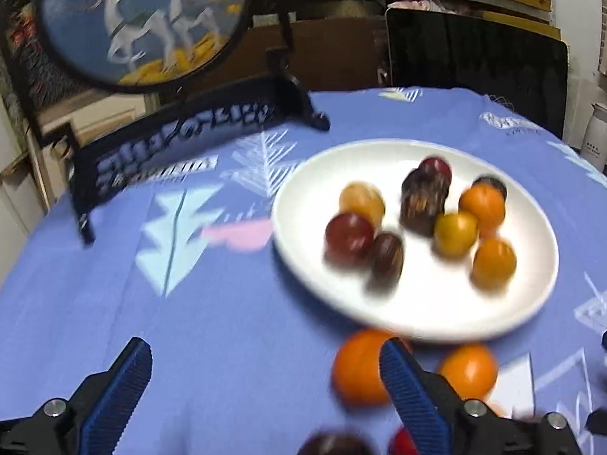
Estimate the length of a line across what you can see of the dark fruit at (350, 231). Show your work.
True size ≈ 3.8 cm
Endpoints: (350, 212), (350, 266)
Size in the image = 266 - 212 = 54 px
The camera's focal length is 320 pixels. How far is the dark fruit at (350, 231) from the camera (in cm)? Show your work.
Depth = focal length · true size / size in the image = 320 · 3.8 / 54 = 22.5 cm
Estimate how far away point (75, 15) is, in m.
0.254
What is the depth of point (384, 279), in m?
0.206
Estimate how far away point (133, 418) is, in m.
0.184
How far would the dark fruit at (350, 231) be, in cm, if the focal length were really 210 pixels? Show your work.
Depth = focal length · true size / size in the image = 210 · 3.8 / 54 = 14.8 cm
